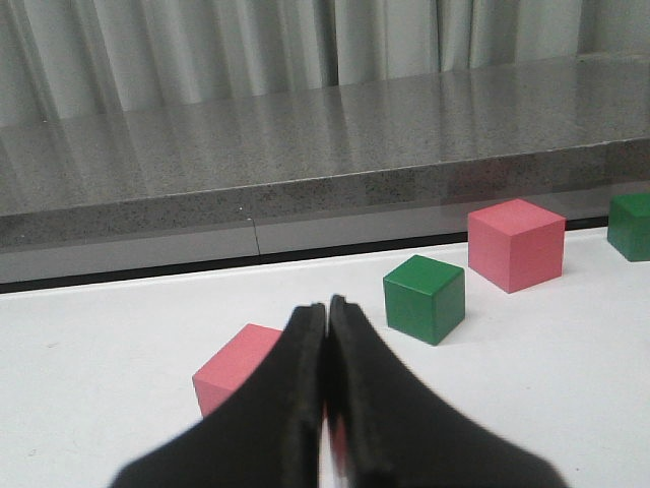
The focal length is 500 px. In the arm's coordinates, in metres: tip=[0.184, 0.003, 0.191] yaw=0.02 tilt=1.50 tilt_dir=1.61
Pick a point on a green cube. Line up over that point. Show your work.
Green cube: at (423, 289)
Spot straight below the gripper: below the image
Offset right in the image ≈ 0.060 m
Offset up in the image ≈ 0.242 m
Image right, in the arm's axes = (cos(yaw), sin(yaw)) = (cos(0.02), sin(0.02)) = (1.000, 0.020)
Image up, in the arm's axes = (-sin(yaw), cos(yaw)) = (-0.020, 1.000)
Move = offset right · image right + offset up · image up = 0.060 · (1.000, 0.020) + 0.242 · (-0.020, 1.000) = (0.055, 0.243) m
New position = tip + move = (0.184, 0.003) + (0.055, 0.243) = (0.239, 0.246) m
Distance to move = √(0.055² + 0.243²) = 0.249 m
Lined up to begin with (within 0.02 m)? 0.249 ≥ 0.02, so no
